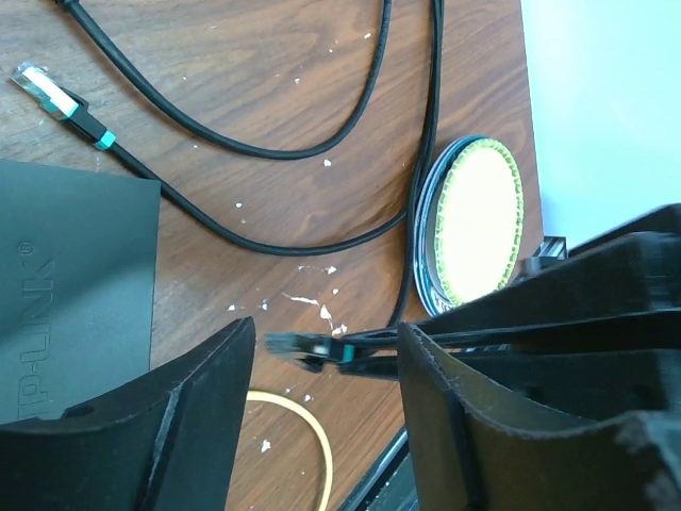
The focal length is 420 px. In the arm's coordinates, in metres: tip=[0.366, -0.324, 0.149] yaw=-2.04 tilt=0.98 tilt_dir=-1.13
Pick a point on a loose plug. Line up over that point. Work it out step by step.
Loose plug: pixel (48, 91)
Going straight down, the gripper lands at: (175, 277)
Offset right in the picture ≈ -0.058 m
Offset up in the picture ≈ 0.093 m
Picture right, in the arm's axes = (cos(yaw), sin(yaw)) = (cos(-2.04), sin(-2.04)) = (-0.452, -0.892)
Picture up, in the arm's axes = (-sin(yaw), cos(yaw)) = (0.892, -0.452)
Move = offset right · picture right + offset up · picture up = -0.058 · (-0.452, -0.892) + 0.093 · (0.892, -0.452) = (0.109, 0.010) m
New position = tip + move = (0.366, -0.324) + (0.109, 0.010) = (0.475, -0.314) m
Distance to move = √(0.109² + 0.010²) = 0.109 m
Lined up already (within 0.02 m)? 0.109 ≥ 0.02, so no
